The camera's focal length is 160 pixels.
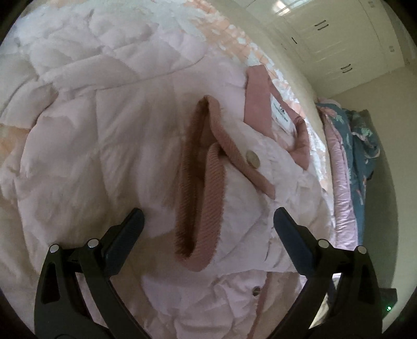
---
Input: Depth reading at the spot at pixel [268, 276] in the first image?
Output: Looking through the camera, the spot at pixel [268, 276] in the first image is about 16.5 centimeters away.
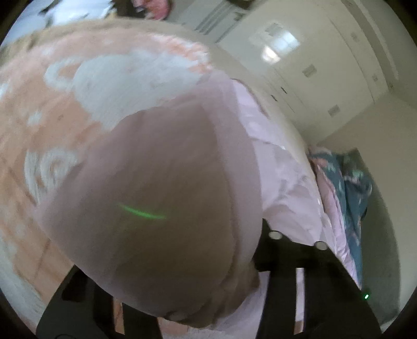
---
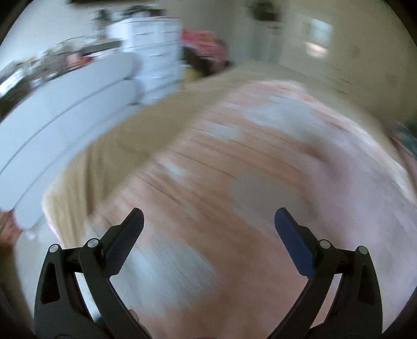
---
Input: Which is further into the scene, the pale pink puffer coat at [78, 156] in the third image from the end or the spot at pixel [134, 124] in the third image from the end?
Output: Seen from the camera, of the pale pink puffer coat at [78, 156] in the third image from the end and the spot at pixel [134, 124] in the third image from the end the further one is the spot at pixel [134, 124] in the third image from the end.
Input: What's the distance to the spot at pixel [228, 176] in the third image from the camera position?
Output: From where the picture was taken, the spot at pixel [228, 176] in the third image is about 23.9 centimeters away.
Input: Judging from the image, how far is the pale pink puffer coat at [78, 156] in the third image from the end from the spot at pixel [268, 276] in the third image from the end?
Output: The Euclidean distance from the pale pink puffer coat at [78, 156] in the third image from the end to the spot at pixel [268, 276] in the third image from the end measures 23.7 centimeters.
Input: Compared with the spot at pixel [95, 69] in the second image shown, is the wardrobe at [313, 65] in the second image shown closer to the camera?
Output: No.
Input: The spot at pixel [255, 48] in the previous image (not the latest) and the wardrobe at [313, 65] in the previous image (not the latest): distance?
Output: The segment joining the spot at pixel [255, 48] in the previous image (not the latest) and the wardrobe at [313, 65] in the previous image (not the latest) has a length of 89.3 centimeters.
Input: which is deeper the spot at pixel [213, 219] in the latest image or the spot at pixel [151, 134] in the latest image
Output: Of the spot at pixel [213, 219] in the latest image and the spot at pixel [151, 134] in the latest image, the more distant from the viewpoint is the spot at pixel [151, 134] in the latest image.
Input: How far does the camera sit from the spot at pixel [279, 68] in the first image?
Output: As far as I can tell, the spot at pixel [279, 68] in the first image is 55.1 centimeters from the camera.
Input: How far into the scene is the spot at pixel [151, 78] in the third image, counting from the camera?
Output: The camera is separated from the spot at pixel [151, 78] in the third image by 101.9 centimeters.
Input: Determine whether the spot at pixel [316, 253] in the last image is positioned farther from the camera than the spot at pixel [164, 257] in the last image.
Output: No.
